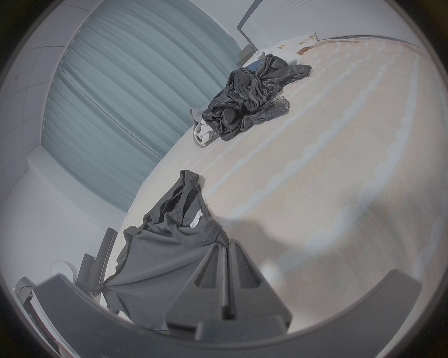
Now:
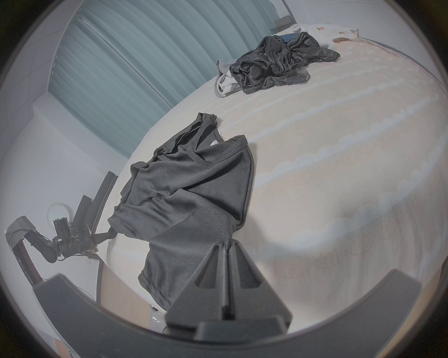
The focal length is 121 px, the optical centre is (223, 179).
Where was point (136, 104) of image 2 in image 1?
[127, 159]
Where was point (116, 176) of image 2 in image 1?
[116, 232]
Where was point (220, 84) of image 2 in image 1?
[198, 134]
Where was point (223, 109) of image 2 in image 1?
[205, 163]
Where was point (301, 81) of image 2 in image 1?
[282, 112]
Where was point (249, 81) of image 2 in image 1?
[225, 127]
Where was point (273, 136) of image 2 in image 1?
[267, 204]
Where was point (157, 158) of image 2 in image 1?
[147, 225]
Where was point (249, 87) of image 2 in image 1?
[227, 133]
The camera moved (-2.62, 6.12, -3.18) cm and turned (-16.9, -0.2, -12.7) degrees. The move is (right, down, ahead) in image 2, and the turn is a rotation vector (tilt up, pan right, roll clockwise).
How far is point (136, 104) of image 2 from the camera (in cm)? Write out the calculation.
In image 1: (127, 159)
Lens distortion: too large to triangulate
Estimated depth ≈ 134.3 cm
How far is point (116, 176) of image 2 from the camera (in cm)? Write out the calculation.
In image 1: (116, 232)
Lens distortion: too large to triangulate
Estimated depth ≈ 193.8 cm
